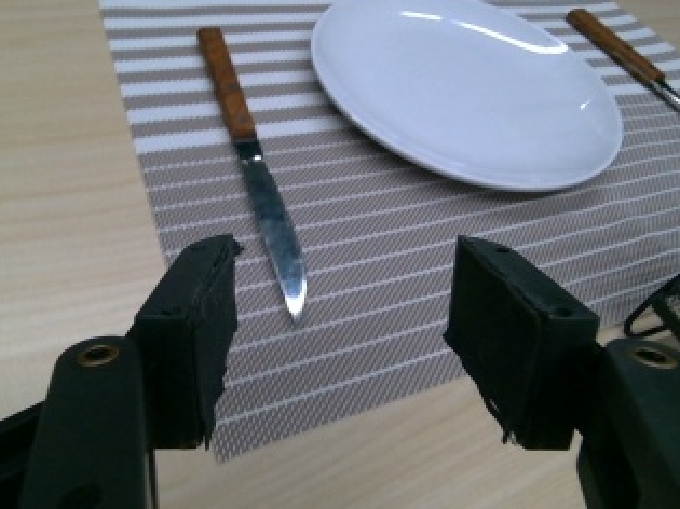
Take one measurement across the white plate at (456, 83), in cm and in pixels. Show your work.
Real size ≈ 19.5 cm
Opposite edges: (315, 27), (616, 152)
Size in pixels = √((616 - 315)² + (152 - 27)²) = 326 px
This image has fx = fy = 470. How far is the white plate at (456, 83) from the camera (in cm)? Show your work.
Distance from the camera = focal length · real size / size in pixels = 470 · 19.5 / 326 = 28.1 cm
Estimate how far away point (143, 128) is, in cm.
24.3
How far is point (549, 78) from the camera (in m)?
0.322
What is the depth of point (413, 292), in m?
0.211
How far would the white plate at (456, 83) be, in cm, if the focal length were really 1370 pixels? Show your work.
Distance from the camera = focal length · real size / size in pixels = 1370 · 19.5 / 326 = 81.9 cm
